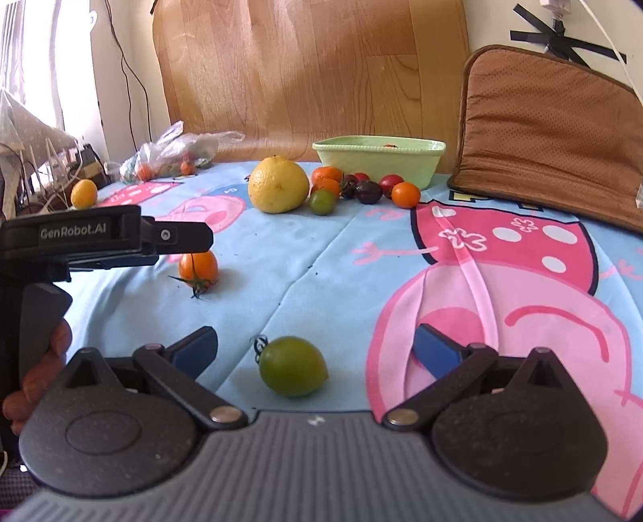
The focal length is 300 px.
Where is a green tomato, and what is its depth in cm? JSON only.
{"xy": [292, 371], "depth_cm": 11.6}
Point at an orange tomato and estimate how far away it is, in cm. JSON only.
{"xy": [198, 267], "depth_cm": 19.9}
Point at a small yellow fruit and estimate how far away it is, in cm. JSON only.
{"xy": [83, 194], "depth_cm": 45.8}
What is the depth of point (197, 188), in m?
0.443
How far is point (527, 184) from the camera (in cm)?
32.6
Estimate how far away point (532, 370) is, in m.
0.063
